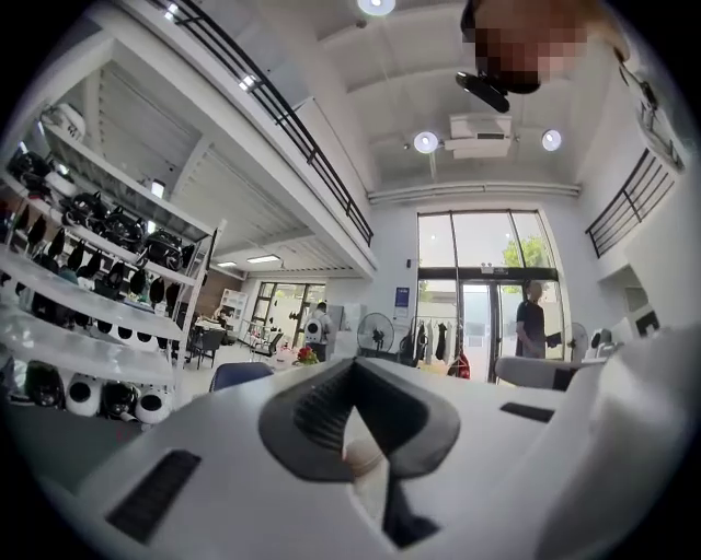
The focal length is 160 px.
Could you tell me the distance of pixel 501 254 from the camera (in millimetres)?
3110

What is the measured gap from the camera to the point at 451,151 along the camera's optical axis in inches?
127.07

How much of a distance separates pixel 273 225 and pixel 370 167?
3166 mm

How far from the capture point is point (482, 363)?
2.653 metres

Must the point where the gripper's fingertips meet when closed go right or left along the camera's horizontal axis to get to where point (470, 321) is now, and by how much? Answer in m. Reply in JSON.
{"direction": "right", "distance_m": 2.542}

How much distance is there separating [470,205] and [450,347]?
359.3cm

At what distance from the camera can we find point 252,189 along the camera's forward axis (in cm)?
187.7

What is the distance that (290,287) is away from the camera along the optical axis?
5.129 metres

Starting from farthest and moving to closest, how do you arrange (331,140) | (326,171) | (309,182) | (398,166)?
(398,166) > (331,140) > (326,171) > (309,182)

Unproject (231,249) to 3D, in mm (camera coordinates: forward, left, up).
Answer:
(3685, 3055, 741)

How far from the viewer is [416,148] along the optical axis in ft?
9.585

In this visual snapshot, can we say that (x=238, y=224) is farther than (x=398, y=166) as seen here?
No

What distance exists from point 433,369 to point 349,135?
522.4cm

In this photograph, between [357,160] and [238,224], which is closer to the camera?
[238,224]

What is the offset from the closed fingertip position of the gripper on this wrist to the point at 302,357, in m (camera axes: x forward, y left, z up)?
(0.592, 0.228, -0.307)

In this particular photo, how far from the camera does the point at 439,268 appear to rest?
3578 mm

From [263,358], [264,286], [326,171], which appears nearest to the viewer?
[326,171]

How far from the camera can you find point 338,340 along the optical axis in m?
3.302

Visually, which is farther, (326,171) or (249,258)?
(249,258)

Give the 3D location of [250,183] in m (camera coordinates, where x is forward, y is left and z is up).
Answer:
(1.782, 1.305, 1.245)

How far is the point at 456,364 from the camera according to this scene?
6.890 feet

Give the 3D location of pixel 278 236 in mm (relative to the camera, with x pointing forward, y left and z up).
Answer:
(2929, 1359, 793)

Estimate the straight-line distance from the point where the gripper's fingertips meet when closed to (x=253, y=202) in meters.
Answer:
2.793

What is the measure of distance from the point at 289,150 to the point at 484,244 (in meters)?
4.377

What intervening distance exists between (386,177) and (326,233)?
3733mm

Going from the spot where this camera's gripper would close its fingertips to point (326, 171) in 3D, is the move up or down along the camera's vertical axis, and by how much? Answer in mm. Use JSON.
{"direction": "up", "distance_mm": 1891}

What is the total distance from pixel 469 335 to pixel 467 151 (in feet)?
13.550
